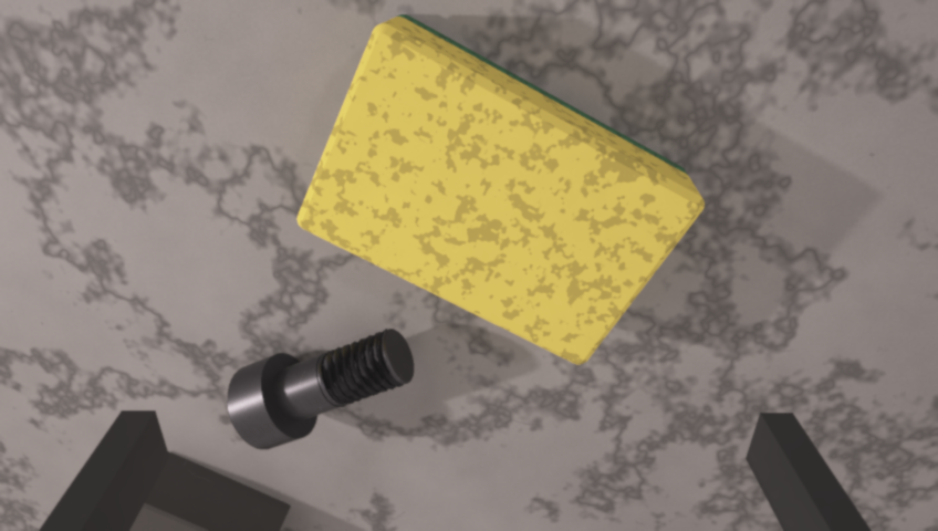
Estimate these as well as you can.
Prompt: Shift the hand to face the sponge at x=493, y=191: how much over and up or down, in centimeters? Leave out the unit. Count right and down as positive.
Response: 0.9, -1.5

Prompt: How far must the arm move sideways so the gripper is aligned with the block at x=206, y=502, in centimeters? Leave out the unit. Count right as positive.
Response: -10.3

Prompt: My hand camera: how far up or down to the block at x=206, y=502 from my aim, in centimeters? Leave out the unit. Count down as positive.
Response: 12.8

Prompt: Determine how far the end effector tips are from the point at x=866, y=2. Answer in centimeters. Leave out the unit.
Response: 15.1

